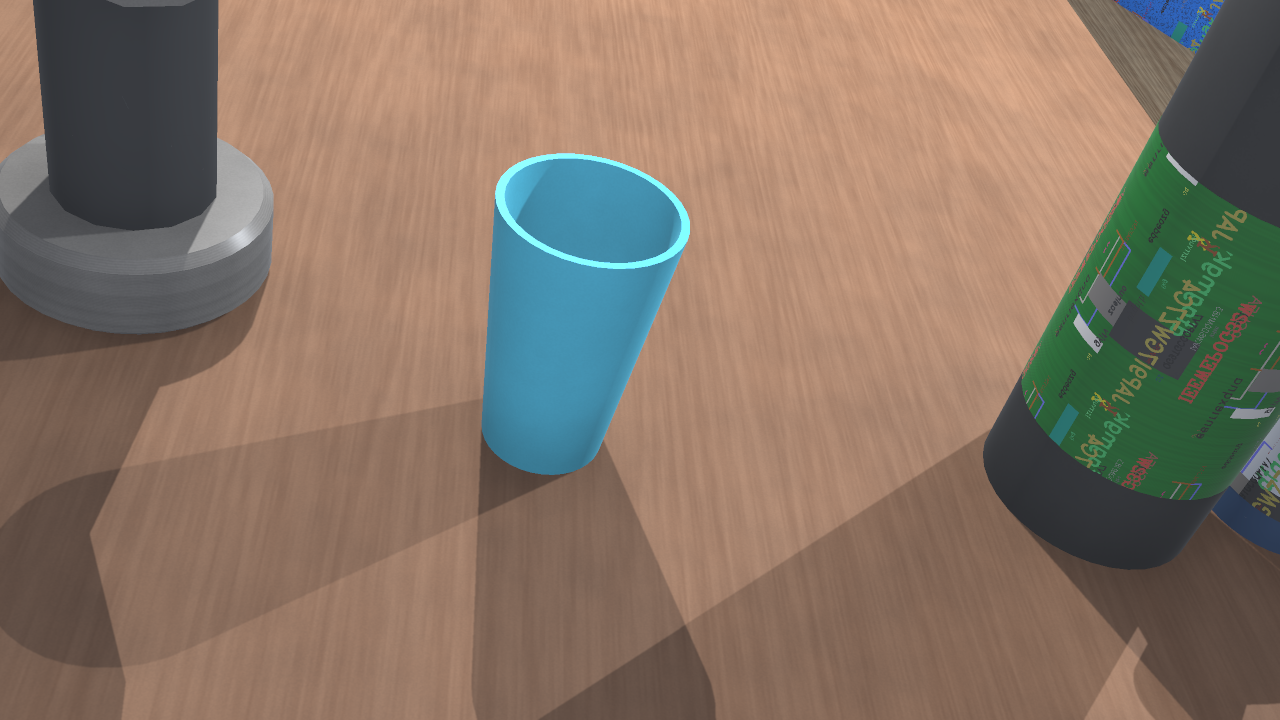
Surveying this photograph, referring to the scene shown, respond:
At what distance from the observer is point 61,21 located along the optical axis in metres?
0.414

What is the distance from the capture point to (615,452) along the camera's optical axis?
0.482 m

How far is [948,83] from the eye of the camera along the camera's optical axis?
801 millimetres

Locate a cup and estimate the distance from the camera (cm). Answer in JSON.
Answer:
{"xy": [571, 304], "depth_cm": 40.5}

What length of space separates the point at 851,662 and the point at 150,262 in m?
0.282

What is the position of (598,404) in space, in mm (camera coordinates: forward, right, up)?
(444, -14, -15)

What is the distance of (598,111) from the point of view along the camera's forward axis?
2.220 ft

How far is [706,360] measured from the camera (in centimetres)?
53.6

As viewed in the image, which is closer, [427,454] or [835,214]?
[427,454]

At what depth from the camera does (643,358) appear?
0.528 metres

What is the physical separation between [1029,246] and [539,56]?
0.285m

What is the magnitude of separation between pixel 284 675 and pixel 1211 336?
31.6 centimetres

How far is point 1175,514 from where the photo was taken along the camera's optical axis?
0.476m

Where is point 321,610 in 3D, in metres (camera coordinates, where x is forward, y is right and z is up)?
(0.399, -0.100, -0.078)

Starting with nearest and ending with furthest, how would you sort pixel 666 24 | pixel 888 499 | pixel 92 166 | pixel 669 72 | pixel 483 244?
pixel 92 166 < pixel 888 499 < pixel 483 244 < pixel 669 72 < pixel 666 24

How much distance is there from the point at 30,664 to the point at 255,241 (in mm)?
180

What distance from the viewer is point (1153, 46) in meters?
3.475

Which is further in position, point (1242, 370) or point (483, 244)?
point (483, 244)
